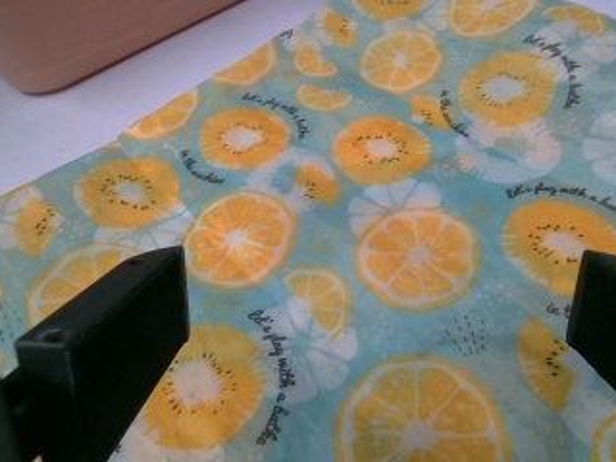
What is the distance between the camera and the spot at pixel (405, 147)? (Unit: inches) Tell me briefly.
Depth: 8.2 in.

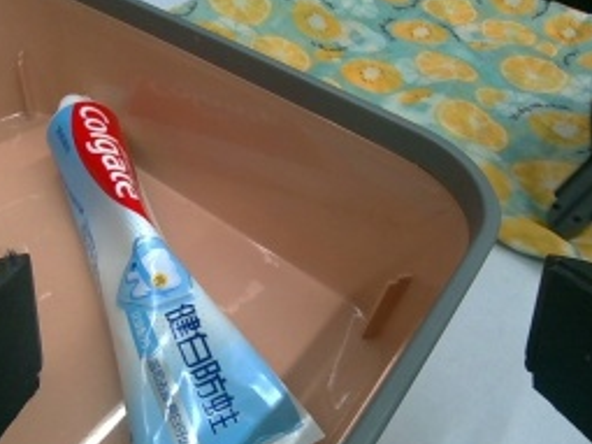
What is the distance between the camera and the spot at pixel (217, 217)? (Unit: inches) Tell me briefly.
Depth: 9.8 in.

